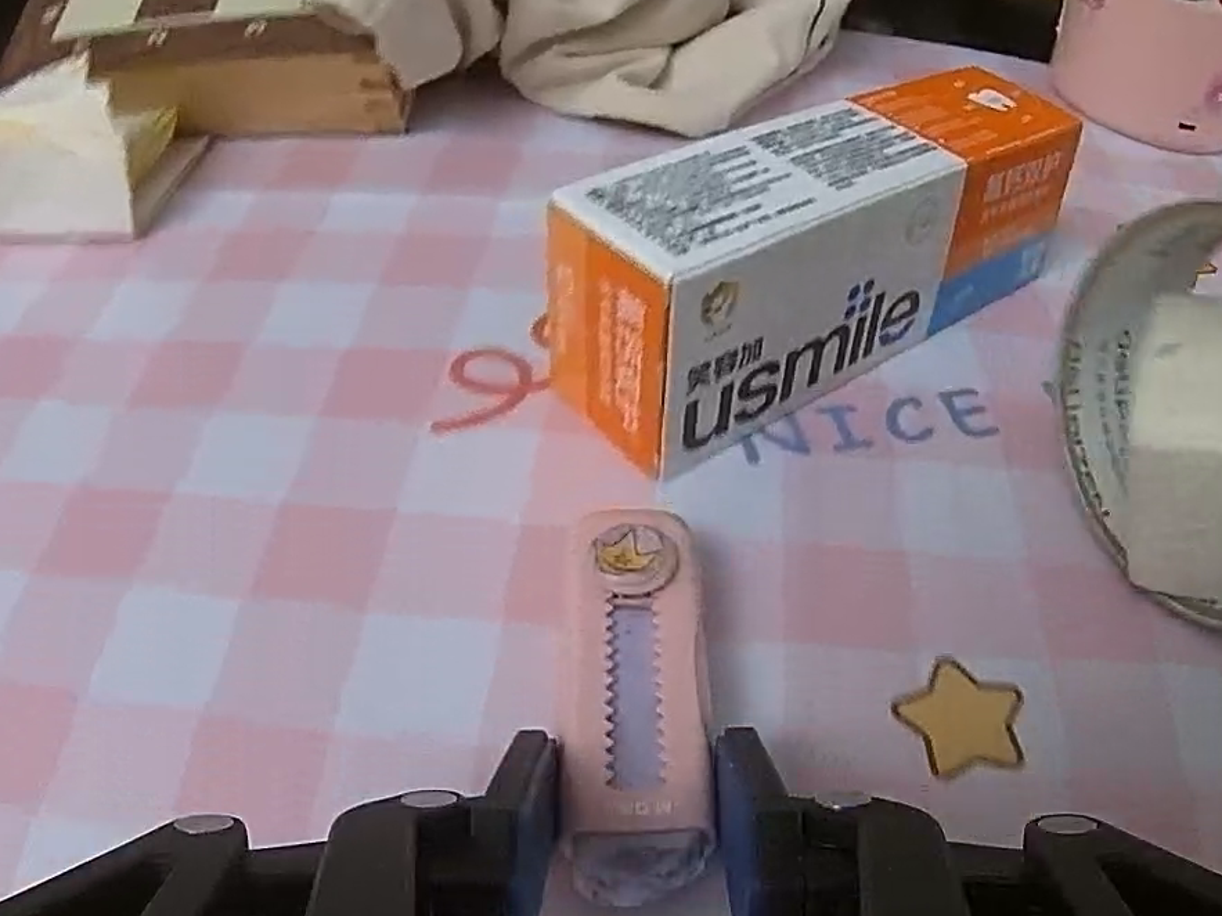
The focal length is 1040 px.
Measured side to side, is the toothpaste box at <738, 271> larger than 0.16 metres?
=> No.
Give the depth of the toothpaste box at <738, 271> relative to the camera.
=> Estimated at 194 millimetres.
